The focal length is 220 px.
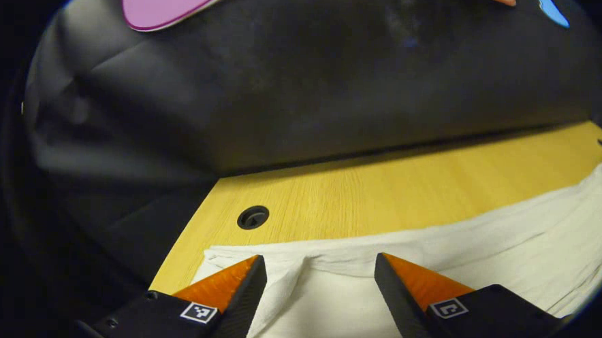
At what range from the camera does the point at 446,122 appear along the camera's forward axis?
1.052 feet

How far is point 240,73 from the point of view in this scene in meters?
0.281

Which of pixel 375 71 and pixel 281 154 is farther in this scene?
pixel 281 154

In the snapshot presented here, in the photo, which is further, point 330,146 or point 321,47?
point 330,146

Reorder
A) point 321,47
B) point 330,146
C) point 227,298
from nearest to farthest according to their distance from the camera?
point 227,298 < point 321,47 < point 330,146

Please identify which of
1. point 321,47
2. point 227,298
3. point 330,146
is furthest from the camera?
point 330,146

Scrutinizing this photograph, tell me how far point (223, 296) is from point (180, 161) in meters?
0.417

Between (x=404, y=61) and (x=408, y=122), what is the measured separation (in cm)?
12.3

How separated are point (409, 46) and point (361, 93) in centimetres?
11.0

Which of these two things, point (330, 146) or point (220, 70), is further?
point (330, 146)

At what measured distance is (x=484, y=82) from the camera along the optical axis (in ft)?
0.789

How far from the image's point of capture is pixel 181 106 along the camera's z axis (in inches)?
12.72

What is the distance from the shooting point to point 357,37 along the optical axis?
9.07 inches

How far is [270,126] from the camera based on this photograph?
35.9 centimetres

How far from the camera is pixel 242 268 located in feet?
0.404

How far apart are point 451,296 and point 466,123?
0.382m

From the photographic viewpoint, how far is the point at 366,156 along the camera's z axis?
0.423 meters

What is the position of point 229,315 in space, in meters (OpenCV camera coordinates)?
(-0.035, 0.077, 0.076)

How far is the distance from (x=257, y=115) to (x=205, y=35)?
6.80 inches

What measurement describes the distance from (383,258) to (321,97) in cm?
26.4

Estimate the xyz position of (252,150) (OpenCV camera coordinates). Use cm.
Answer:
(-9.3, -3.9, 40.5)

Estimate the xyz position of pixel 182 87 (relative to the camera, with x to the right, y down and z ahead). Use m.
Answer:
(-0.197, -0.148, 0.294)

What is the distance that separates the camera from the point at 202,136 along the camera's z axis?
0.377 metres
